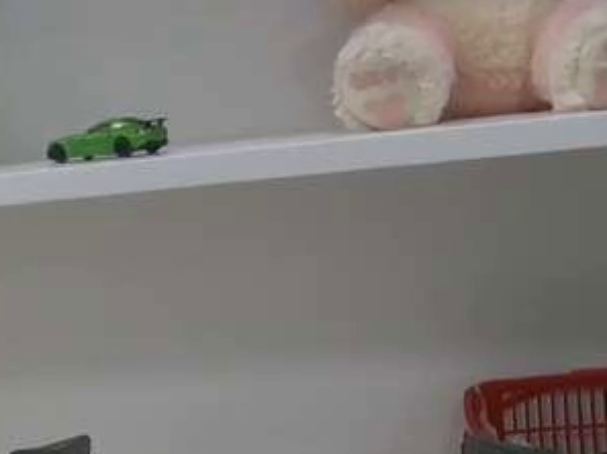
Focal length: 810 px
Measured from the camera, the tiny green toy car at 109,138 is 50.0cm away.
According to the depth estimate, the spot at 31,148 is 69.4cm from the camera.
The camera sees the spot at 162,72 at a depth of 68.2cm.
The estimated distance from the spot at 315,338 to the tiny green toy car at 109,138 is 29.4cm.
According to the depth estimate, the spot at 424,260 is 70.0cm from the camera.
